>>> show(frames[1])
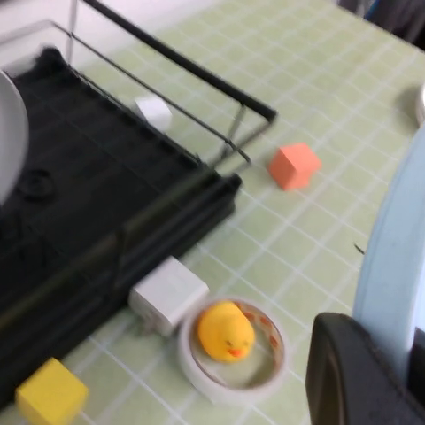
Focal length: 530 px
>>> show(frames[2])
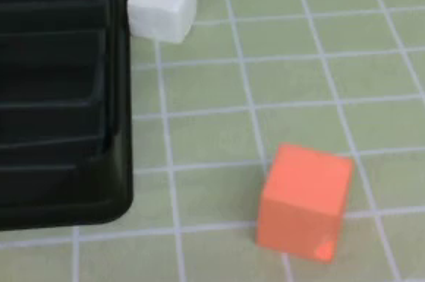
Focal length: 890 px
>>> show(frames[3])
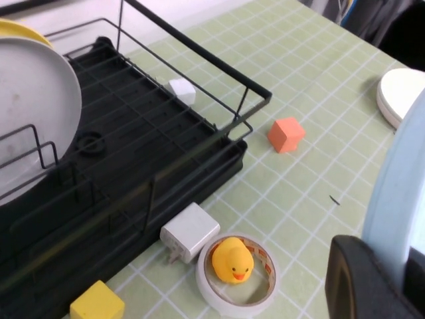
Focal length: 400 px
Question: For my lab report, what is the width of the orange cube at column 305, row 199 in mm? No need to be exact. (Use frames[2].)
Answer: About 38 mm across.

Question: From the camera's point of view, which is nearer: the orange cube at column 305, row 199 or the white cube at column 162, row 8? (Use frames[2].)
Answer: That's the orange cube.

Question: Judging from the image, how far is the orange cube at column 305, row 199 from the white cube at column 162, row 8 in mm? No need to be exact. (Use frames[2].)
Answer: Roughly 179 mm.

